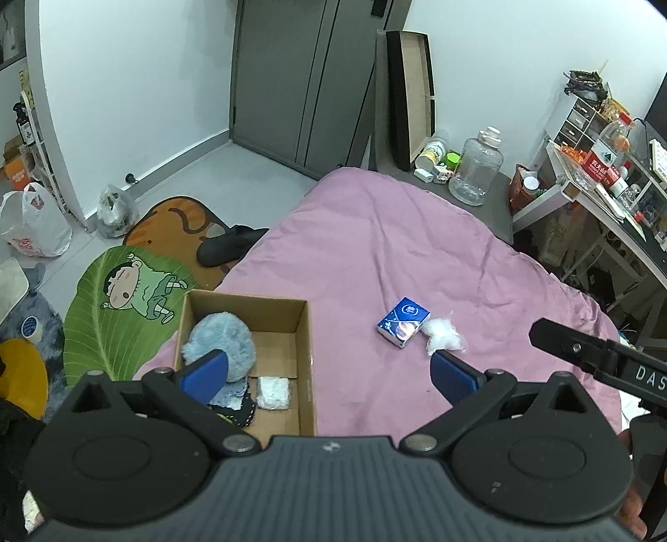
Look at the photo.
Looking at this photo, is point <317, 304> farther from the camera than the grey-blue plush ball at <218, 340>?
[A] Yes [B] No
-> A
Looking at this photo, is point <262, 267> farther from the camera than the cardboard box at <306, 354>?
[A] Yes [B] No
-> A
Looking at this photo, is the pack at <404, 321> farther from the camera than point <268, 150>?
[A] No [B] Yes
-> A
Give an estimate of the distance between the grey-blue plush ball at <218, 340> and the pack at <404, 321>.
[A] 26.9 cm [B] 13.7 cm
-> A
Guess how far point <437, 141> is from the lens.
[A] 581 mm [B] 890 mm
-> B
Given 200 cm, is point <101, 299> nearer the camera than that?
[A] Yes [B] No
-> A
